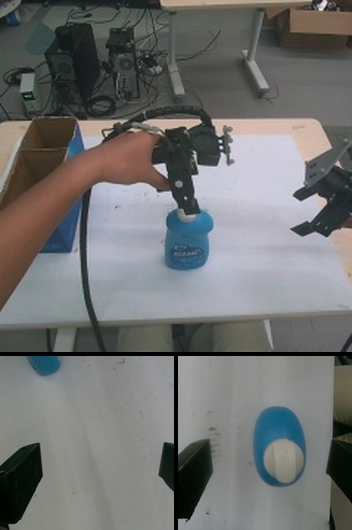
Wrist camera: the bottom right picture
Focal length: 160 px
Please compute the straight-line distance between the surface at column 242, row 382 and the white cap at column 283, row 461. (Unit: millimeters) Tell me briefly.
Just about 231 mm.
Of the white cap at column 283, row 461 and the surface at column 242, row 382, which has the smaller depth? Tell me briefly.
the white cap at column 283, row 461
Estimate the camera's range to the surface at column 318, row 503. (Unit: millimeters) Tell me briefly.
Somewhere near 329 mm.
Now find how far the surface at column 327, row 387 is from the surface at column 258, row 399. (Unit: millimeters) Tell me briefly.
Roughly 131 mm.
Calculate the distance from the surface at column 318, row 503 to the surface at column 255, row 502. (Unit: millimeters) Tell me briefly.
About 129 mm, straight-line.
